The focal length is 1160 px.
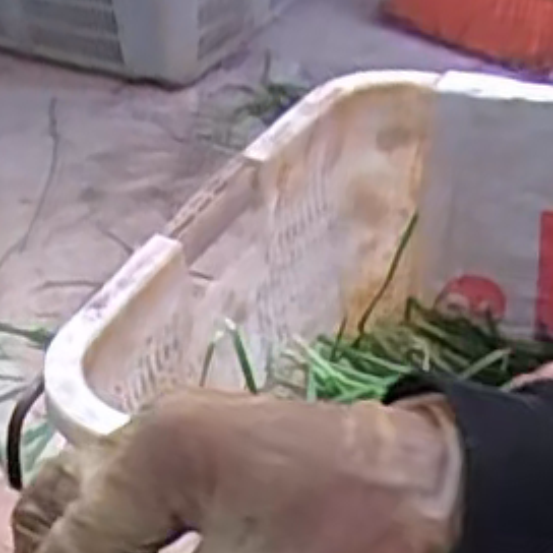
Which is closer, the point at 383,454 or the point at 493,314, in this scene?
the point at 383,454

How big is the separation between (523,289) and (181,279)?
333mm

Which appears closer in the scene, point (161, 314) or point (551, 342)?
point (161, 314)

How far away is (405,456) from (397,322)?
736mm

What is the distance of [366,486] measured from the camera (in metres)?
0.280

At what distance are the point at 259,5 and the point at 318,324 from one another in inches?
31.97

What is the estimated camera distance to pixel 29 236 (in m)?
1.384

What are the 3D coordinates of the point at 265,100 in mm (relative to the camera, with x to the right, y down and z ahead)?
(-17, -237, 1600)

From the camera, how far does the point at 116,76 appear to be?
1.650 m

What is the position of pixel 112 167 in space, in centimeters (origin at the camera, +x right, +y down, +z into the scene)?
(-21.0, -14.0, 148.8)

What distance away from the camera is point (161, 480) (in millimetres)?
275

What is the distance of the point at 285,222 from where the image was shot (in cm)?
89.9

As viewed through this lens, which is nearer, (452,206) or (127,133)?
(452,206)

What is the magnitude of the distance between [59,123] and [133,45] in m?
0.146

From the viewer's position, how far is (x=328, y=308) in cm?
98.9

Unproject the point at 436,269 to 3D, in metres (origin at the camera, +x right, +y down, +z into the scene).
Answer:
(0.132, -0.005, 0.994)

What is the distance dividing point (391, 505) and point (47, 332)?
97.8 cm

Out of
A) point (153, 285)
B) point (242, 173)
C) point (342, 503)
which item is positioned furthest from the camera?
point (242, 173)

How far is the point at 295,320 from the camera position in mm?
952

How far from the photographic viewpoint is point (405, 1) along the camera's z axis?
5.786ft

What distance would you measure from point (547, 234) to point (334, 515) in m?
0.695

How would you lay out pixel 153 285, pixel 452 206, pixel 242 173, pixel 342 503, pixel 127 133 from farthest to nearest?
pixel 127 133 → pixel 452 206 → pixel 242 173 → pixel 153 285 → pixel 342 503

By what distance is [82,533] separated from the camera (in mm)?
279
